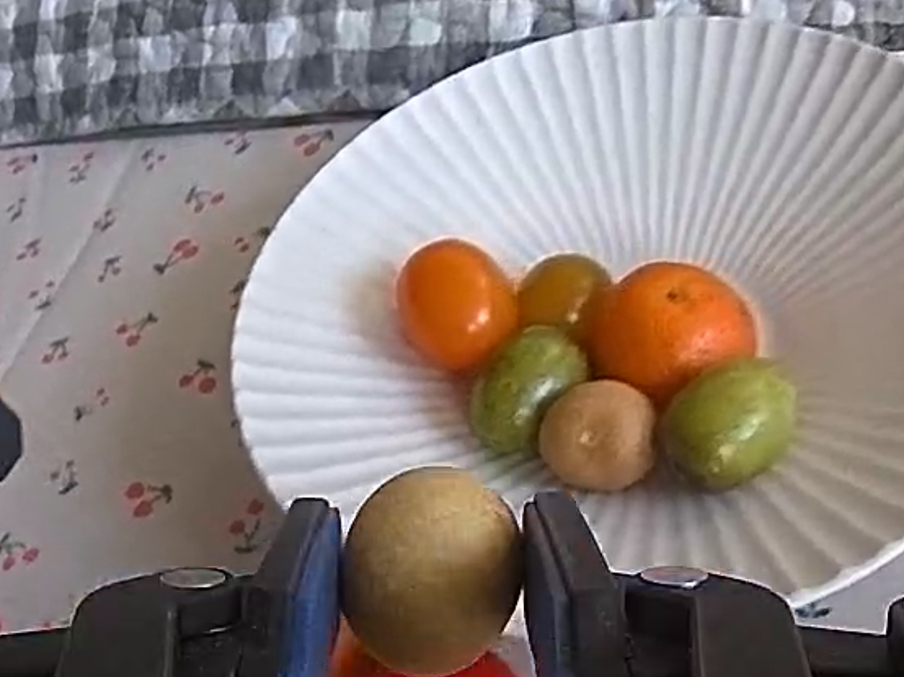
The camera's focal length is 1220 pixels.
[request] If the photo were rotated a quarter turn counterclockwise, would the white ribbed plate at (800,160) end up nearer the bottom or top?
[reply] Top.
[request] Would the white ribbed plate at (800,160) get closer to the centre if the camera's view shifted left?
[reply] No.
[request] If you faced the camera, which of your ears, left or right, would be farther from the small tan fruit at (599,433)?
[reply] Right.
